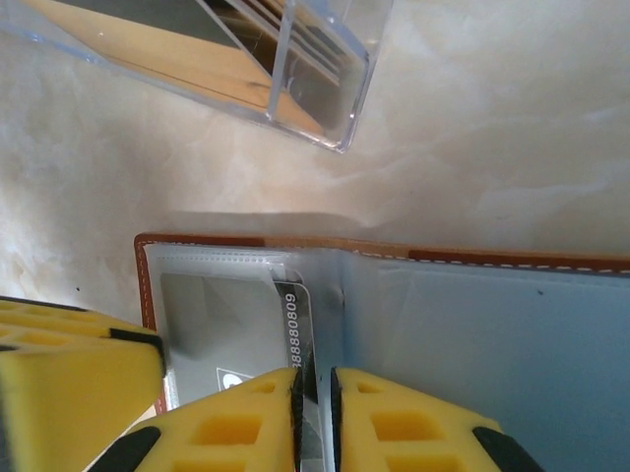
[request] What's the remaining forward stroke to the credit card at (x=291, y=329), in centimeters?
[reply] 0.7
